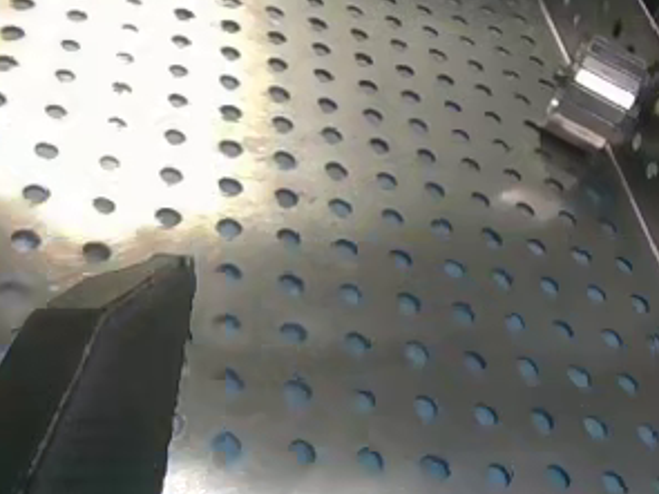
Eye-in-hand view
Q1. How far is the spot at (354,191) from where the picture was taken in centimeters? A rough figure will do. Return JSON.
A1. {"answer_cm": 24}

Q2. Estimate, in the real 3D scene, the distance from the spot at (354,191) to the spot at (407,296). [centimeters] A rough figure will do. Return JSON.
A2. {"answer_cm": 4}

Q3. What is the distance between the camera and the spot at (74,488) in centimeters? A rough figure will do. Return JSON.
A3. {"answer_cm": 7}

Q4. If you stretched a string from the spot at (432,419) straight to the spot at (298,175), how long would it be in centimeters? A rough figure will do. Return JSON.
A4. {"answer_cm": 8}

